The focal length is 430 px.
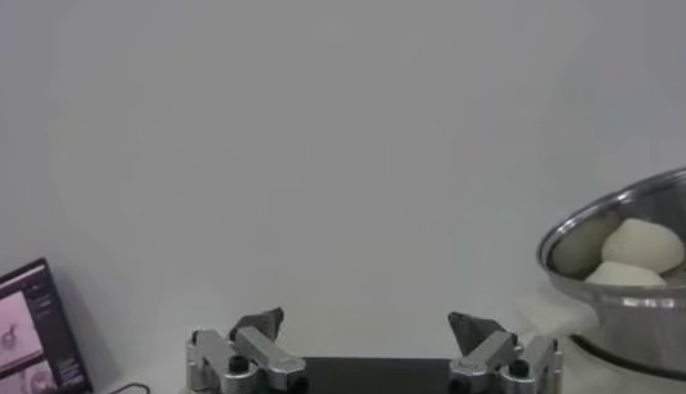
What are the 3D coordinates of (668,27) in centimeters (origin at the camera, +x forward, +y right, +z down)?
(62.4, 48.2, -25.0)

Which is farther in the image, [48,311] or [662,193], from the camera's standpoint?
[48,311]

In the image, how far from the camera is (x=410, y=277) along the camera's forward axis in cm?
71.8

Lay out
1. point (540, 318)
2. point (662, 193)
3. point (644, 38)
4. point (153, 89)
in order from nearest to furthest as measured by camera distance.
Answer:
point (540, 318), point (662, 193), point (644, 38), point (153, 89)

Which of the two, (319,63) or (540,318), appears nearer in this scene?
(540,318)

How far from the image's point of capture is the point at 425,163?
69.3 centimetres

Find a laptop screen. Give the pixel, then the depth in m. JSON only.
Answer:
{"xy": [0, 350], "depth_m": 0.748}

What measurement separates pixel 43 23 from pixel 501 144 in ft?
2.577

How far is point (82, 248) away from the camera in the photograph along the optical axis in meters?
0.765

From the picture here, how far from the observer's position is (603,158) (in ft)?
2.158

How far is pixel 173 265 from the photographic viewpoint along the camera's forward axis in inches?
29.68

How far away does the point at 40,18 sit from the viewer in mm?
727

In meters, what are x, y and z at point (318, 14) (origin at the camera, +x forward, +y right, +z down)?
(0.682, -0.039, -0.287)

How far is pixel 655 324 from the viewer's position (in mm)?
297

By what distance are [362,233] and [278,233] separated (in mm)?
144

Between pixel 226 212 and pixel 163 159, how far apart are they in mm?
141

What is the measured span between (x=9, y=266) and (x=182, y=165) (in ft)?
1.268

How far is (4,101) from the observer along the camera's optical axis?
0.749m
